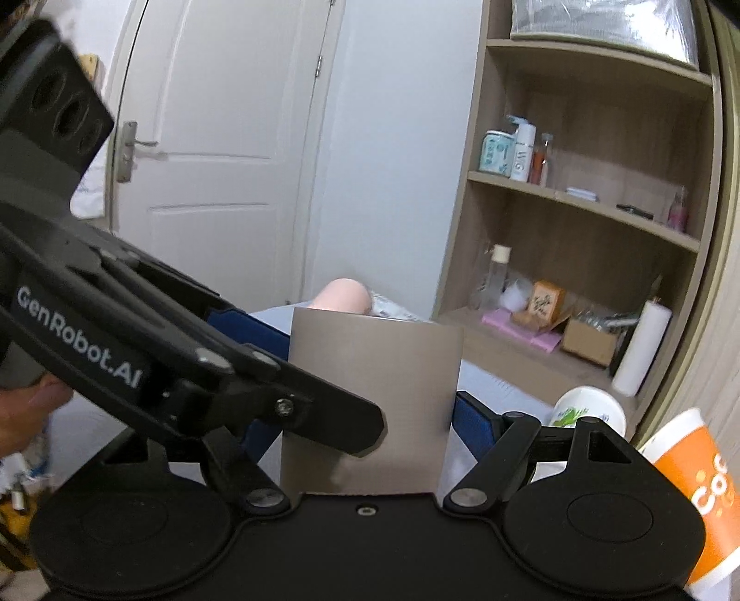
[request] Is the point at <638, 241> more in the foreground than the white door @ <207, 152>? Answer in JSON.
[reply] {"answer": true}
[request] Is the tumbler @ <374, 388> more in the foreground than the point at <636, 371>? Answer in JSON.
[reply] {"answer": true}
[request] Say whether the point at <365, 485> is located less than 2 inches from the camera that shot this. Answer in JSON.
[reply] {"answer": false}
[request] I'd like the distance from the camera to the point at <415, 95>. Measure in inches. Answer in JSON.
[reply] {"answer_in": 39.9}
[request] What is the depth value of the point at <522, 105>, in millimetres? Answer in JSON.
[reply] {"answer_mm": 669}
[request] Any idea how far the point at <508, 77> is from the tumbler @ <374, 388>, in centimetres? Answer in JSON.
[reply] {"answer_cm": 81.1}
